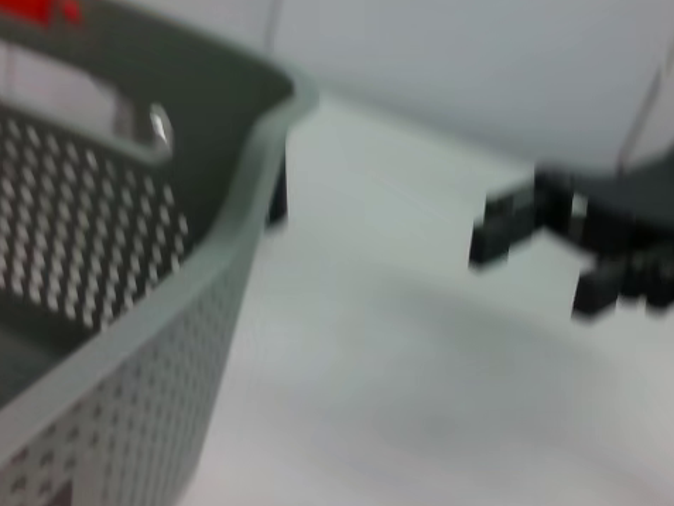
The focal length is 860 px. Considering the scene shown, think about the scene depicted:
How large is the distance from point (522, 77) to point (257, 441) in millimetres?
566

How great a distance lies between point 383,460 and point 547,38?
549 millimetres

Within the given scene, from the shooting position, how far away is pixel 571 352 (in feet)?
1.854

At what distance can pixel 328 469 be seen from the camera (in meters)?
0.419

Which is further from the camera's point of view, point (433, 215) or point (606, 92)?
point (606, 92)

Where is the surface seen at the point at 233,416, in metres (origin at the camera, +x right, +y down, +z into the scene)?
(-0.052, 0.082, 0.437)

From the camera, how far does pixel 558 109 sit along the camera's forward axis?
87.1 centimetres

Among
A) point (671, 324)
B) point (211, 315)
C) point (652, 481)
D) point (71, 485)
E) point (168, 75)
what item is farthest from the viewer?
point (671, 324)

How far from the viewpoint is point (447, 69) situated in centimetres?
88.5

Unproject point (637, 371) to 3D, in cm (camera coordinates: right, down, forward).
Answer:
(19.8, 7.8, 56.5)

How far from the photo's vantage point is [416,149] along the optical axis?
0.824m

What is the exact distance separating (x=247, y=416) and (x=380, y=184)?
335 millimetres

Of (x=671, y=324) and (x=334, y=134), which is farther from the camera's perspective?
(x=334, y=134)

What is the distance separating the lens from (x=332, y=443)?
43.6 centimetres

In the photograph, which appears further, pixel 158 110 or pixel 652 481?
pixel 652 481

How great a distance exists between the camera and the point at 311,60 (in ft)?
3.023

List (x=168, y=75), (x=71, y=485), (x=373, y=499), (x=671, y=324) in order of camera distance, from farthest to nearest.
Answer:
1. (x=671, y=324)
2. (x=373, y=499)
3. (x=168, y=75)
4. (x=71, y=485)

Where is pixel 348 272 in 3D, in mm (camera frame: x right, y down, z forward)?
(8, 13, 588)

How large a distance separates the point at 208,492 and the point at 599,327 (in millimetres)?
326

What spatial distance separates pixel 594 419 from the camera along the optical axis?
0.506 meters

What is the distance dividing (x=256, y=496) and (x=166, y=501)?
60 mm

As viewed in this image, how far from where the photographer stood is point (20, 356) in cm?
43.1

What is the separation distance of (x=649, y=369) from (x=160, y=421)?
38.4 cm
